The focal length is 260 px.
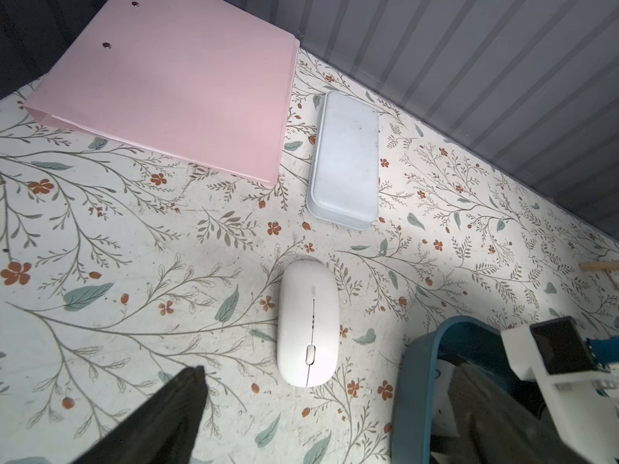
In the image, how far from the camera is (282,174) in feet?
1.10

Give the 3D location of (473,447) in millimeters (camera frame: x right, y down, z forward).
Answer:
(51, 63, 78)

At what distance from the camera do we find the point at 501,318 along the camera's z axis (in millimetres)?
343

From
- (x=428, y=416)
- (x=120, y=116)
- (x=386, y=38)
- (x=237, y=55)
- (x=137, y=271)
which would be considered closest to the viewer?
(x=428, y=416)

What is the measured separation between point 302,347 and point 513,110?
1.724 ft

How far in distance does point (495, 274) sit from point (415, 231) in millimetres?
143

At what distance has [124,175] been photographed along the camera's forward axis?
276mm

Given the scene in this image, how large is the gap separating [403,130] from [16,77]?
1.699ft

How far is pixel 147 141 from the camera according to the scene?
11.39 inches

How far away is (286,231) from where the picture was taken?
302 mm

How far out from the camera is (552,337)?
0.542 ft

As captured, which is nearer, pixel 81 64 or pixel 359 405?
pixel 359 405

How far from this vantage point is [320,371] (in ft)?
0.76

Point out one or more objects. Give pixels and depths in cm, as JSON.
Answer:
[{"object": "white mouse", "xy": [306, 322], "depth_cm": 23.6}]

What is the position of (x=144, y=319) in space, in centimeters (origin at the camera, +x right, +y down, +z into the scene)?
(-13.8, 6.9, 22.9)

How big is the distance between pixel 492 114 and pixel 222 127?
476mm

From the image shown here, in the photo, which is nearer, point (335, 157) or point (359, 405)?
point (359, 405)

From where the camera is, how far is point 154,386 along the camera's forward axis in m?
0.21
